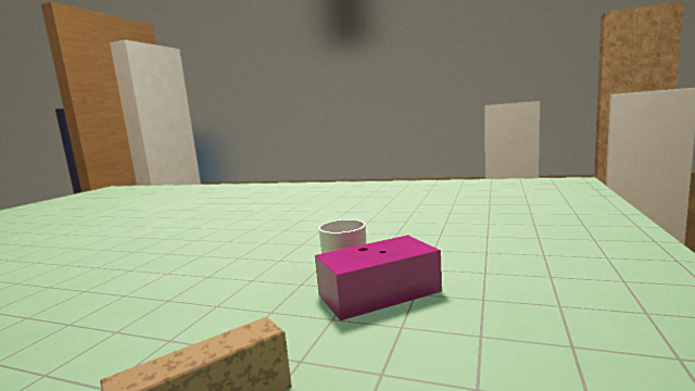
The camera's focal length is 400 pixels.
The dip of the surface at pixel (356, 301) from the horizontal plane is 90°.
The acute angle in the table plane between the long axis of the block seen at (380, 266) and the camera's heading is 68°.
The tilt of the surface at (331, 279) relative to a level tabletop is 89°.
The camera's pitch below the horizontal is 11°.
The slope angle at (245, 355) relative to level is 89°.
